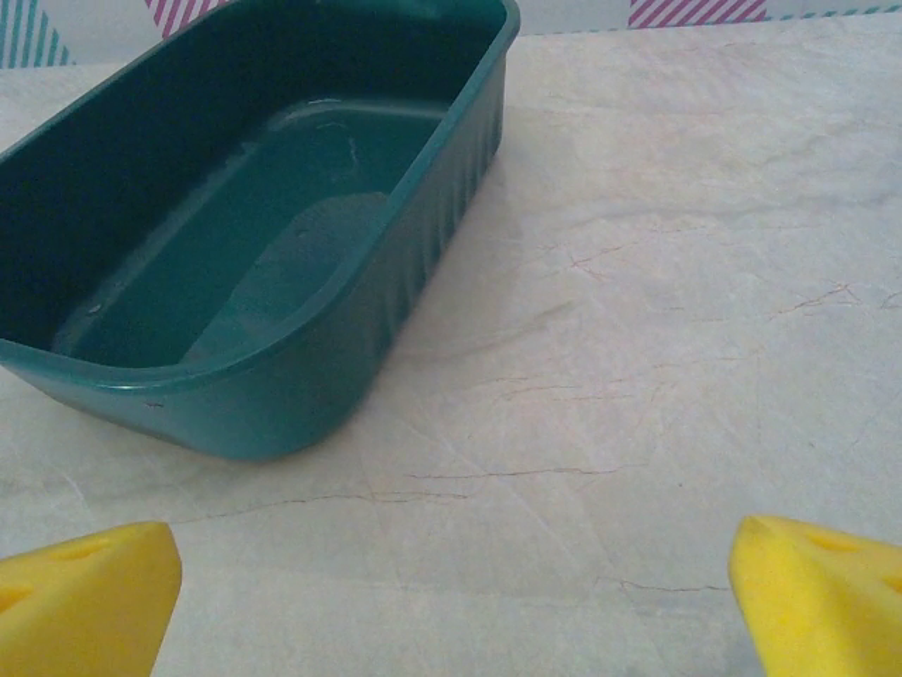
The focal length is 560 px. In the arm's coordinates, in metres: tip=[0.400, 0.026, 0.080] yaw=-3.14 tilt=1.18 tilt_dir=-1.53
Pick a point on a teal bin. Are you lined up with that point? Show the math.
Teal bin: pixel (227, 226)
Spot straight below the gripper: (478, 646)
Error right in the picture ≈ -0.113 m
Error up in the picture ≈ 0.181 m
Picture right, in the arm's axes = (cos(yaw), sin(yaw)) = (cos(-3.14), sin(-3.14)) = (-1.000, -0.002)
Picture up, in the arm's axes = (-sin(yaw), cos(yaw)) = (0.002, -1.000)
Move = error right × picture right + error up × picture up = -0.113 × (-1.000, -0.002) + 0.181 × (0.002, -1.000) = (0.113, -0.181) m
Target = tip + move = (0.400, 0.026) + (0.113, -0.181) = (0.513, -0.155) m
Length of the move = √(0.113² + (-0.181)²) = 0.213 m
Lined up (within 0.02 m)? 0.213 ≥ 0.02, so no
